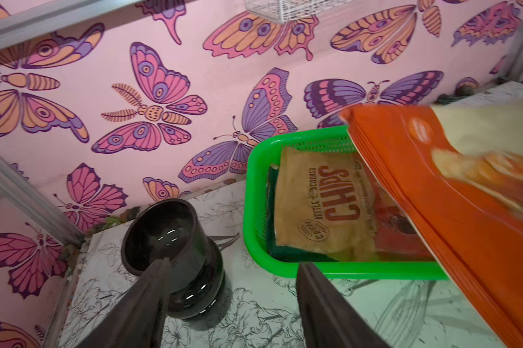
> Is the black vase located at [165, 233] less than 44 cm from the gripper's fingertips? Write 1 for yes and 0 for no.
1
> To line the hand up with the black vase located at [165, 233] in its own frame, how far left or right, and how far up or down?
9.7 cm left; 14.8 cm down
